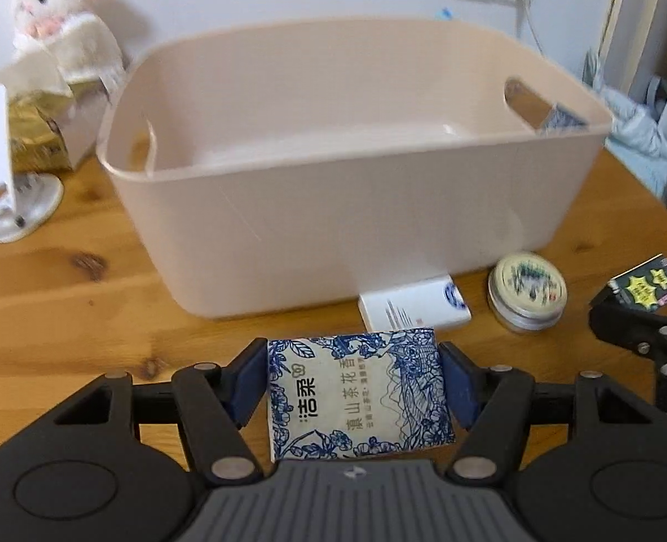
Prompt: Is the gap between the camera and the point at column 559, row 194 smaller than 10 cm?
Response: no

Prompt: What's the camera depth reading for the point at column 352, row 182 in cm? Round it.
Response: about 17 cm

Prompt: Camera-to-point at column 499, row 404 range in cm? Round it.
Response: about 8 cm

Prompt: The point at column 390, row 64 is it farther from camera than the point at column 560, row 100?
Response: yes

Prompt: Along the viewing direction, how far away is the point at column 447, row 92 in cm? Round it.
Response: about 36 cm

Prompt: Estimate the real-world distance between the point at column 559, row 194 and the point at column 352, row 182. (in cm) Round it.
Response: about 14 cm

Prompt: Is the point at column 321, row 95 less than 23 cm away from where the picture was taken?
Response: no

